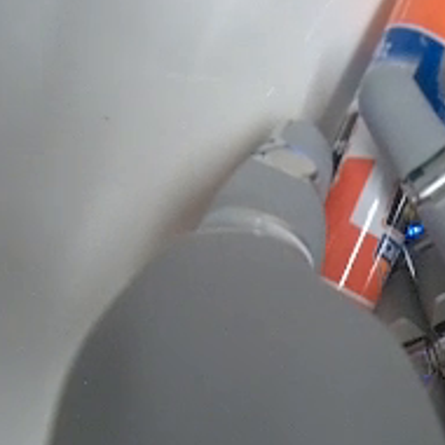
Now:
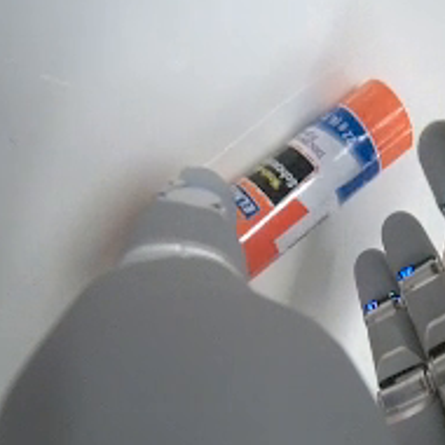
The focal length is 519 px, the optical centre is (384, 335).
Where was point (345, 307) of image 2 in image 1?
out of view
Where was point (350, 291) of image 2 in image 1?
out of view
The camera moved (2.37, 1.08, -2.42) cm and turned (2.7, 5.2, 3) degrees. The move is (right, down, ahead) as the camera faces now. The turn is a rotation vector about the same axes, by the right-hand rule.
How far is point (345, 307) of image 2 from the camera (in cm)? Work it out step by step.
Match in image 1: out of view, so can't triangulate
Depth by eye ≈ 23.1 cm
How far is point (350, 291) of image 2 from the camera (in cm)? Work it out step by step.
Match in image 1: out of view, so can't triangulate
Depth by eye ≈ 22.9 cm
